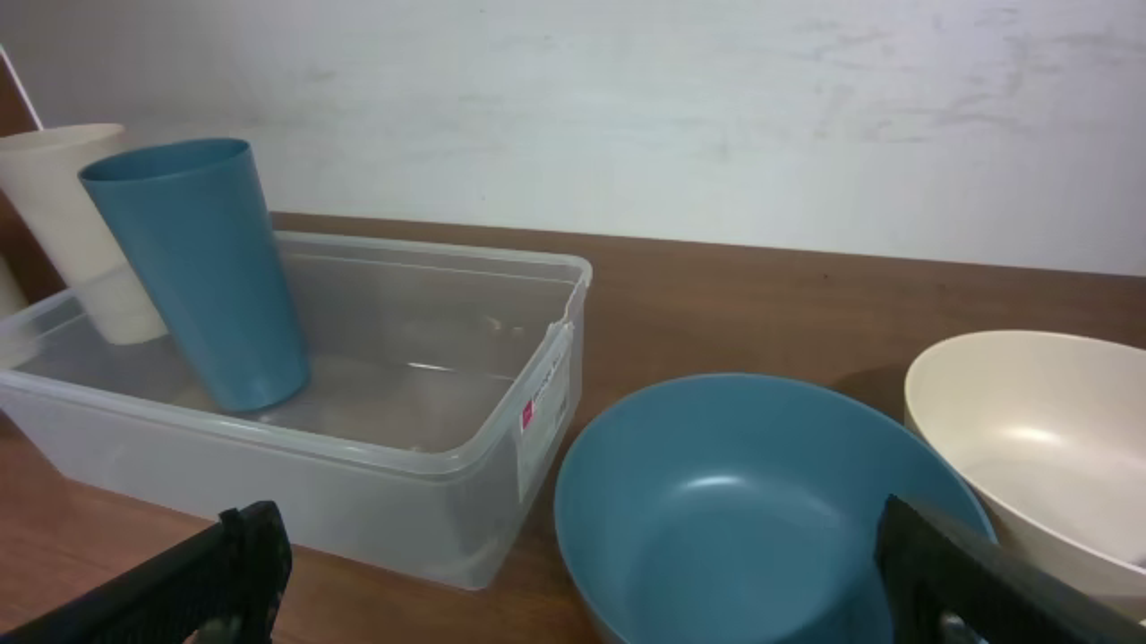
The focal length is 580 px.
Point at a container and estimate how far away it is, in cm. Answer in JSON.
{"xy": [400, 458], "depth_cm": 22.5}
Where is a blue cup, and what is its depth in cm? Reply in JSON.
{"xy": [176, 194], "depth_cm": 31.3}
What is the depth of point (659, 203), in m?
0.612
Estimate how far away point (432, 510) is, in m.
0.237
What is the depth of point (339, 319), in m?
0.442
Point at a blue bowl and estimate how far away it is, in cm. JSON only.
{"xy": [729, 476], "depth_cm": 31.2}
